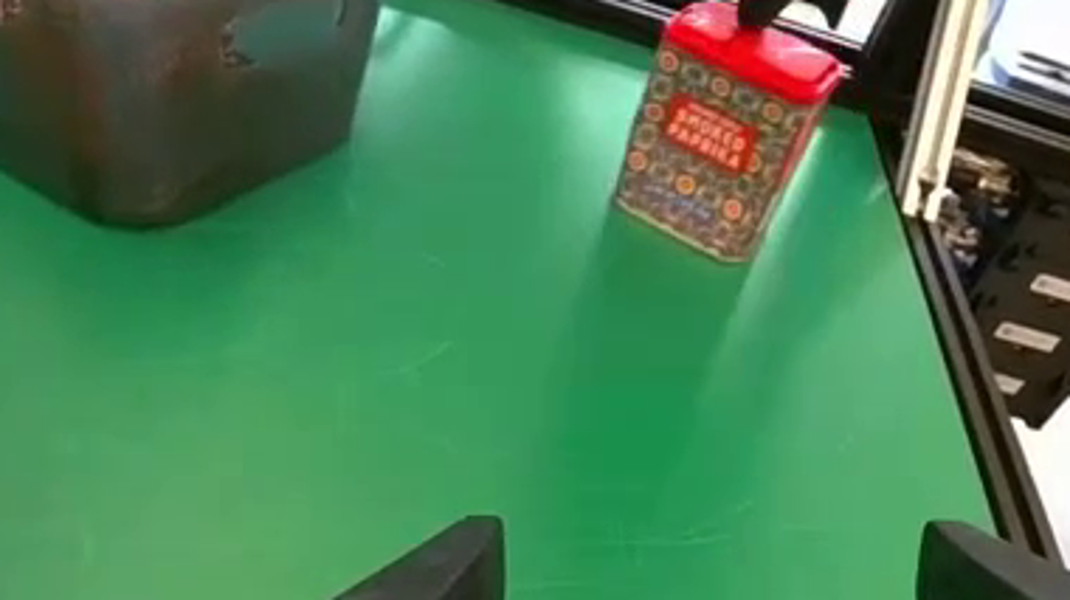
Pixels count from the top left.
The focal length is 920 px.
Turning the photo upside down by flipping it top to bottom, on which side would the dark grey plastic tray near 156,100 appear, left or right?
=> left
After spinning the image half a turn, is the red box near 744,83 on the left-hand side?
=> yes
